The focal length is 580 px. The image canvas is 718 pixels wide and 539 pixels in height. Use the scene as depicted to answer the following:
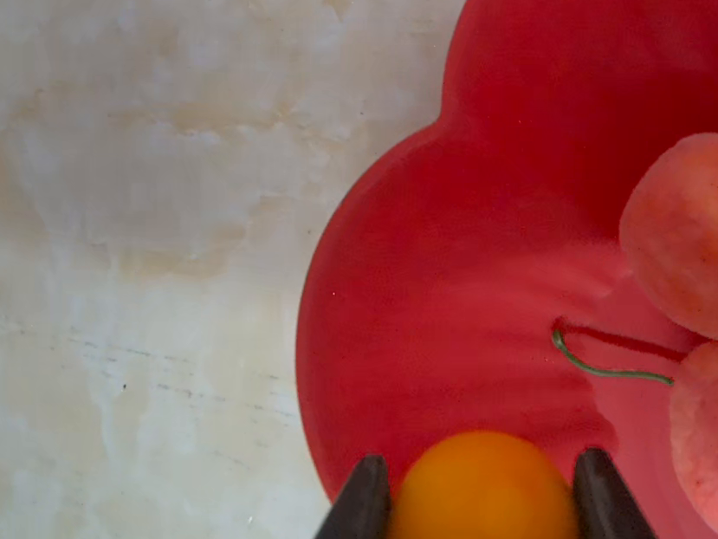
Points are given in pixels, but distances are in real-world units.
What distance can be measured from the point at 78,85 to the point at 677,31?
23.4cm

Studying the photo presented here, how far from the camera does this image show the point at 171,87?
0.234 m

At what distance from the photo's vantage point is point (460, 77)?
4.81 inches

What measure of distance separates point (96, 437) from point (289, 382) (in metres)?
0.089

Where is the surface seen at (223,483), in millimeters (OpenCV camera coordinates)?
(-42, 65, 229)

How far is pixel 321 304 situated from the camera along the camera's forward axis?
143 millimetres

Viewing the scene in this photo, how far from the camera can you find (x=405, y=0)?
182mm

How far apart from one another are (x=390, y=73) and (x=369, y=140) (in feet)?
0.072

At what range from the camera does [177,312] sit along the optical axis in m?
0.237

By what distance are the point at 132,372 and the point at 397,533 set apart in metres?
0.181

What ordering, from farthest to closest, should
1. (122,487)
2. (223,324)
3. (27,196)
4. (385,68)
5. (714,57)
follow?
(27,196) > (122,487) > (223,324) > (385,68) > (714,57)

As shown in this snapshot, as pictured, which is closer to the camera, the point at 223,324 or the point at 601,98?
the point at 601,98

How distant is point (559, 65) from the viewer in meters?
0.123

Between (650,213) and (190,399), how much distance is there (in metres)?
0.175

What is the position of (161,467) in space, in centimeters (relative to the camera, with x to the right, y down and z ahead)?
(-6.6, 6.2, 24.3)

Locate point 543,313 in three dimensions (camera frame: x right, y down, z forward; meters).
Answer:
(0.050, 0.011, 0.157)

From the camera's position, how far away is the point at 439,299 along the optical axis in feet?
0.488

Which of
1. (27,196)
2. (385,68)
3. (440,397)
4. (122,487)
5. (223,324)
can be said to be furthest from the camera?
(27,196)

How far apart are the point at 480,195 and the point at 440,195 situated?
10 millimetres

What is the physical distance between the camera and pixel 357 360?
147 mm

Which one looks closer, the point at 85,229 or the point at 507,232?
the point at 507,232

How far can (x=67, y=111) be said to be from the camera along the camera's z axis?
0.262 metres

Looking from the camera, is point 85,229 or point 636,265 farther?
point 85,229
